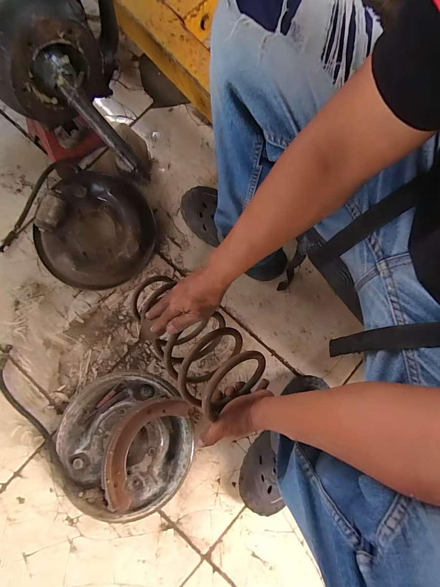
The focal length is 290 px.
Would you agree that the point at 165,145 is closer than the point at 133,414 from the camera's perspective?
No

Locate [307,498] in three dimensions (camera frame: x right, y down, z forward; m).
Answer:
(0.113, 0.266, 0.371)

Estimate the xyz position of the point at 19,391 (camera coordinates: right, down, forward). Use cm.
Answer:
(-44.0, 21.6, 62.8)

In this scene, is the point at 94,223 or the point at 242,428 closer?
the point at 242,428

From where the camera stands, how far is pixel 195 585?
57.8cm

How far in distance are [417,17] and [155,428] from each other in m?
0.665

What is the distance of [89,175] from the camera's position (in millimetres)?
652

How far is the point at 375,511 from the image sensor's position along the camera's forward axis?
26.2 cm

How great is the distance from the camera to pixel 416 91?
19.8 centimetres

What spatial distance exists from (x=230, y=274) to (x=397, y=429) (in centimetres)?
25.0

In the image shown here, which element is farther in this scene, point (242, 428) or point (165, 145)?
point (165, 145)

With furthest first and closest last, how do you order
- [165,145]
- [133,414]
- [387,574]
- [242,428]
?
[165,145] → [133,414] → [242,428] → [387,574]

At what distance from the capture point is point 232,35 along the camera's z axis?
0.293 meters

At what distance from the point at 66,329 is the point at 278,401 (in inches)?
20.33

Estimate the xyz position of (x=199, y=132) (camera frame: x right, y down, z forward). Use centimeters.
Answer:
(-5.4, -41.8, 74.3)

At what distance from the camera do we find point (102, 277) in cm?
65.5

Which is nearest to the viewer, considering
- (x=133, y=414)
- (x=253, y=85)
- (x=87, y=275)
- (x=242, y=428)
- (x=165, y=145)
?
(x=253, y=85)

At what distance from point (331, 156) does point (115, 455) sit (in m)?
0.603

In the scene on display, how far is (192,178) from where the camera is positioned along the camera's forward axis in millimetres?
715

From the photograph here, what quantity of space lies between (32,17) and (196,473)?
2.571 ft

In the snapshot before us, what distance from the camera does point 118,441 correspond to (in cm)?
55.4

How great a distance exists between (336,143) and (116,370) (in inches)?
23.55

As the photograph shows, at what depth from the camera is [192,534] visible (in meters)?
0.594
